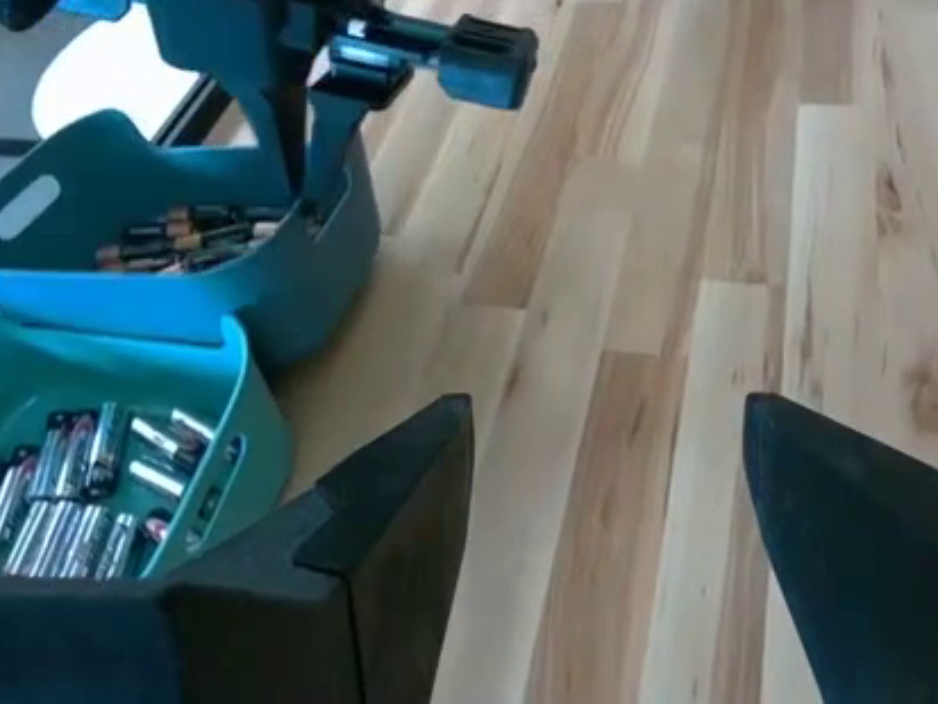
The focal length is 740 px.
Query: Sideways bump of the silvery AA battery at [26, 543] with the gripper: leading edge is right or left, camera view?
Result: left
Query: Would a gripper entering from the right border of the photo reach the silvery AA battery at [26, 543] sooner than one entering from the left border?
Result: no
